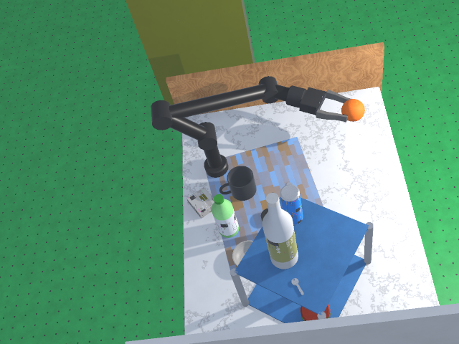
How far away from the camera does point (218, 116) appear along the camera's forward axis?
2237 mm

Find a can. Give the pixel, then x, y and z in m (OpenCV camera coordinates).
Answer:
[292,202], at (0.166, 0.080, 1.565)

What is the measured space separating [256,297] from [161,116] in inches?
24.41

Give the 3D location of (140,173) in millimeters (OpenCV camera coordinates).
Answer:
(-470, 6, 3120)

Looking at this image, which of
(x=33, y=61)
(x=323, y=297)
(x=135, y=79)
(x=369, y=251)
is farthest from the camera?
(x=33, y=61)

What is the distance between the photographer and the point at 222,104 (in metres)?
1.914

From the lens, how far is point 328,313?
66.62 inches

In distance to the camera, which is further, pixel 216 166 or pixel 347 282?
pixel 216 166

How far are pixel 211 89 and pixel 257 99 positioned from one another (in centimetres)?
23.5

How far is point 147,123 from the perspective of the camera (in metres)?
3.310

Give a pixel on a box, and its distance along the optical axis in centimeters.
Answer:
[201, 202], 199.3 centimeters

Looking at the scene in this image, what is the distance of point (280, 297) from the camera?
70.10 inches

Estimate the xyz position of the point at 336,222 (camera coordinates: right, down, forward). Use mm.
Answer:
(298, 141, 1648)

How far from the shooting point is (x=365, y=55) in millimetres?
2055

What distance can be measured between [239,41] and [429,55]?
1.133 metres

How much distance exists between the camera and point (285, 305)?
176.4 cm

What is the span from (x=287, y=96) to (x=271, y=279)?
66.8 cm

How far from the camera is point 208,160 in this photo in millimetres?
2032

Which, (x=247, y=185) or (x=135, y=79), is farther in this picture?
(x=135, y=79)
